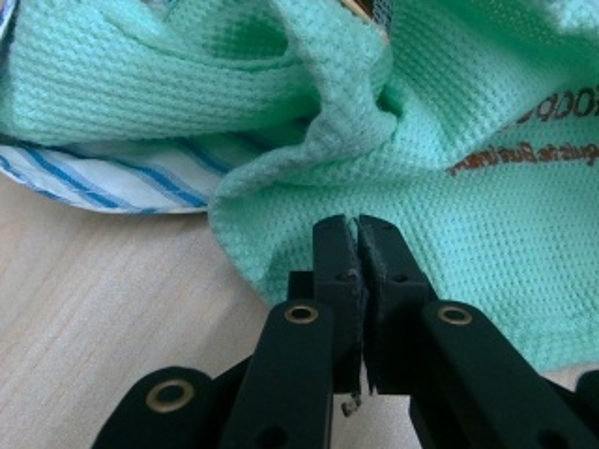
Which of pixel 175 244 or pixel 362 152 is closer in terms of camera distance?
pixel 362 152

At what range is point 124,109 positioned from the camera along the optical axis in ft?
0.33

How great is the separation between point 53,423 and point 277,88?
0.10 metres

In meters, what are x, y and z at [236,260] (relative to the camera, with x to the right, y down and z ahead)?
(-0.015, 0.009, 0.099)

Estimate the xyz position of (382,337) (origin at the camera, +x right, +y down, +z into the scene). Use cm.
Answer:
(1.5, 2.1, 7.5)

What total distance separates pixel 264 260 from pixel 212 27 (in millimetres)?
65

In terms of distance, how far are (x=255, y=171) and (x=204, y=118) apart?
0.087ft

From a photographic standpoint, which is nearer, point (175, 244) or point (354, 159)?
point (354, 159)

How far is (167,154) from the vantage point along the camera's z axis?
0.332ft

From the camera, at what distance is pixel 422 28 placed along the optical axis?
0.313ft

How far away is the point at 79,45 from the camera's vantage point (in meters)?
0.10

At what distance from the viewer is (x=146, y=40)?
99 mm

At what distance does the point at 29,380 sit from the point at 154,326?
3.1 cm

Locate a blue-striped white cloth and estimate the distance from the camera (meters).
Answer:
[107, 182], 0.099 meters

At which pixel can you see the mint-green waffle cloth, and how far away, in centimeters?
(500,188), 10.6 centimeters

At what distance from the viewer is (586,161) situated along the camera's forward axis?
0.344 feet

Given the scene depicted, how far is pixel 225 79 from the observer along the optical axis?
0.10 m

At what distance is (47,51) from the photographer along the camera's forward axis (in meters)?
0.10
